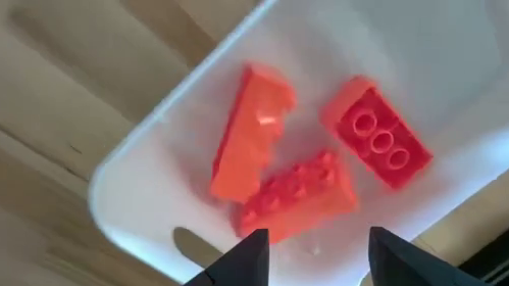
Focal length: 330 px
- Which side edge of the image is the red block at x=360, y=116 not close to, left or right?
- left
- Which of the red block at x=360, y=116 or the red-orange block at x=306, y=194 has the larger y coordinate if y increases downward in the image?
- the red-orange block
